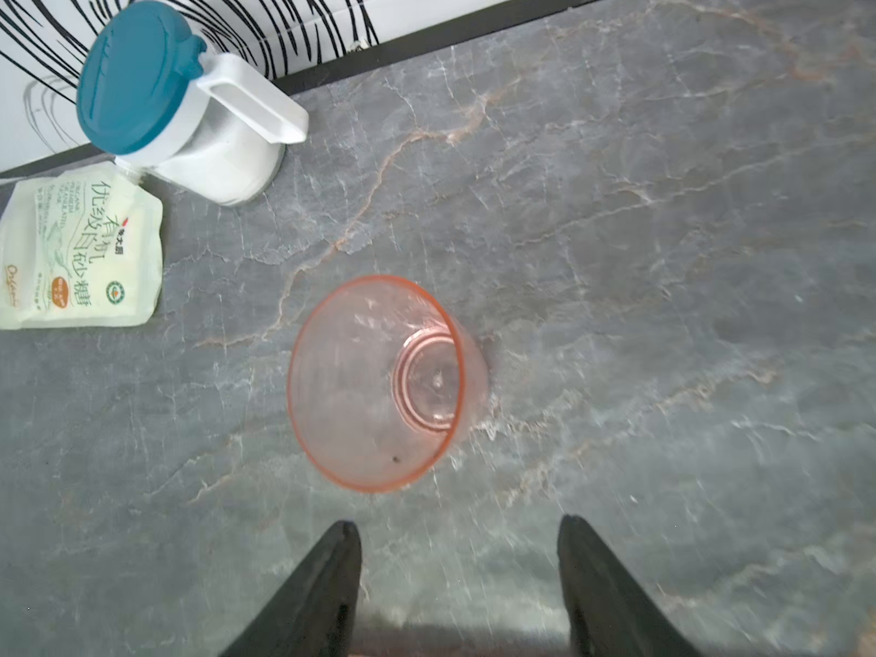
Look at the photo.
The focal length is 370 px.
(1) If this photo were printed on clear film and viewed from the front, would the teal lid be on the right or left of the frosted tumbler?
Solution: Left.
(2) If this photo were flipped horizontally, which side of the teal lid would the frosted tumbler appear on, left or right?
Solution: Left.
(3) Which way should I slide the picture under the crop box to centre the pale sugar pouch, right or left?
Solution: Right.
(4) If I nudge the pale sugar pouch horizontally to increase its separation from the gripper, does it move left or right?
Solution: Left.
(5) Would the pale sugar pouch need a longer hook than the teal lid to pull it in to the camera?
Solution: Yes.
